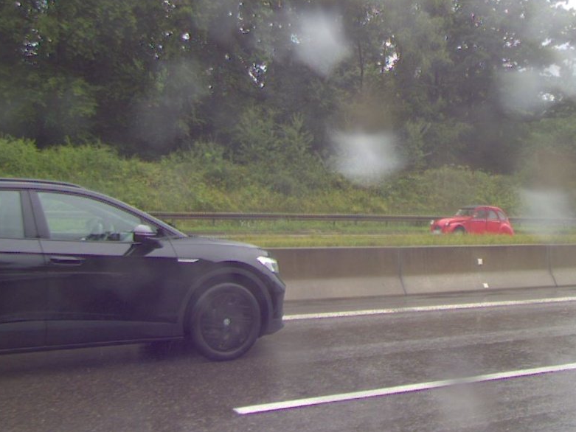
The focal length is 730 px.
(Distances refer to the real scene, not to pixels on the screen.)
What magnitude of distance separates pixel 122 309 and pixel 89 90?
128 ft

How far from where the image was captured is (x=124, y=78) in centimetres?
4334

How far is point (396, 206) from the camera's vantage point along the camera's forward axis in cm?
4322

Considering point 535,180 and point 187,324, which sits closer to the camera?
point 187,324

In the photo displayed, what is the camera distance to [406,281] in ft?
38.8

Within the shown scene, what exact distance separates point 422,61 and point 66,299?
163ft

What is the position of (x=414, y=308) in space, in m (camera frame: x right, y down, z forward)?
(2.10, 1.47, 11.96)

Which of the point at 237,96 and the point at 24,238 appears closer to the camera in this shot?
the point at 24,238

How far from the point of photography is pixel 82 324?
20.6ft

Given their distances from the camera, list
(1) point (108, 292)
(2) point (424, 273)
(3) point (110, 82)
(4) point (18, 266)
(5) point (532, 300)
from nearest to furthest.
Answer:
(4) point (18, 266) < (1) point (108, 292) < (2) point (424, 273) < (5) point (532, 300) < (3) point (110, 82)

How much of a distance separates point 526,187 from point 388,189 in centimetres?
1226

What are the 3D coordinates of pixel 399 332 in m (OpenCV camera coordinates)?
(1.84, 1.84, 11.83)

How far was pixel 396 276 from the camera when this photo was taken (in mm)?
11751

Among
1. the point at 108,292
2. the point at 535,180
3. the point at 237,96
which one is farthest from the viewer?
the point at 237,96

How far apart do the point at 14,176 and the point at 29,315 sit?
97.5 ft

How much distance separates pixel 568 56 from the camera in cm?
5503

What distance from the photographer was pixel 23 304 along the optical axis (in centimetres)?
604

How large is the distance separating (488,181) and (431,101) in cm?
1053

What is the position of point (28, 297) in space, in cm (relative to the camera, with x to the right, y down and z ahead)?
(-210, 63, 608)

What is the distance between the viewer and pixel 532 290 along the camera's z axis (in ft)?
42.6

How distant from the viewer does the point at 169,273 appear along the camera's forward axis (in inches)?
270

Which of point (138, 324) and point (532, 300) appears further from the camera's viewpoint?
point (532, 300)

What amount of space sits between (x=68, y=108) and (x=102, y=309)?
36.4 m
